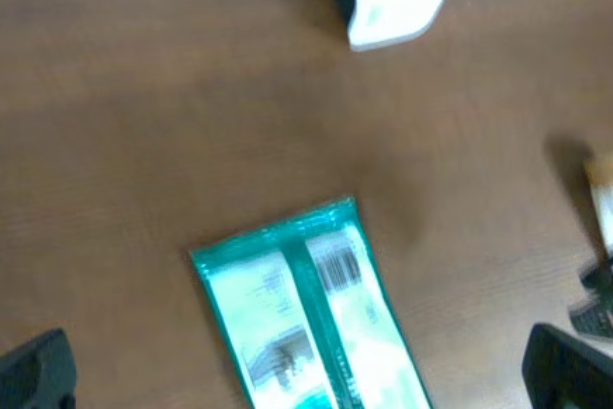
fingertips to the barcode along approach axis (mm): 235
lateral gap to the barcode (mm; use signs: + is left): -28
